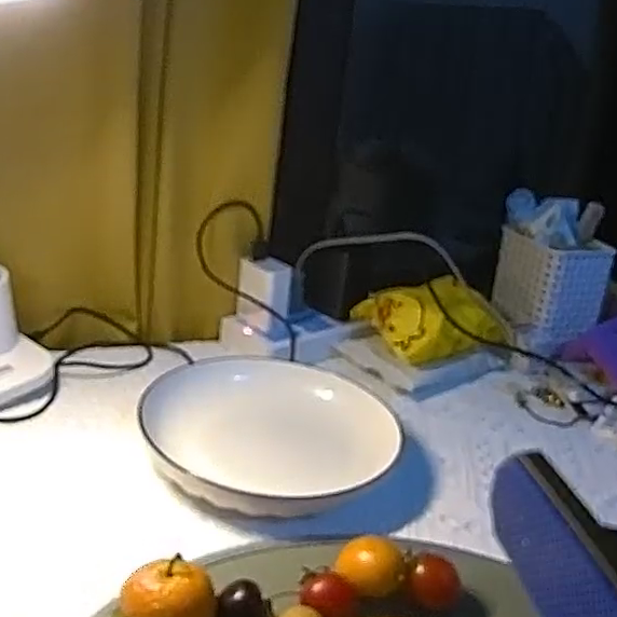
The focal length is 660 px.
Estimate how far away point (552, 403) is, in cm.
52.3
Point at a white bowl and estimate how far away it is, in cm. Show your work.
Pixel: (245, 435)
Endpoints: (141, 431), (402, 444)
Size in pixels = √((402 - 141)² + (444 - 431)²) = 261 px
Physical size ≈ 17.2 cm
Distance = focal length · physical size / size in pixels = 660 · 17.2 / 261 = 43.5 cm
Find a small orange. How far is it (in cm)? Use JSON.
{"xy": [166, 601], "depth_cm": 26.3}
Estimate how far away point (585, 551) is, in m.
0.076
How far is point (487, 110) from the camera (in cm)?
76.9
